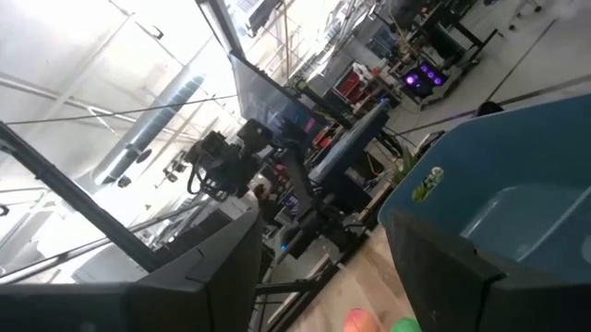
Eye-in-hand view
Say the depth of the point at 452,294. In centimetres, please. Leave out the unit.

7

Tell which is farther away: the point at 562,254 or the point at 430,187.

point at 430,187

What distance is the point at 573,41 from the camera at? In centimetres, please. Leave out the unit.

243

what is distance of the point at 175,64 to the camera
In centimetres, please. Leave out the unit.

359

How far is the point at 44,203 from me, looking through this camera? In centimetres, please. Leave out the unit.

332

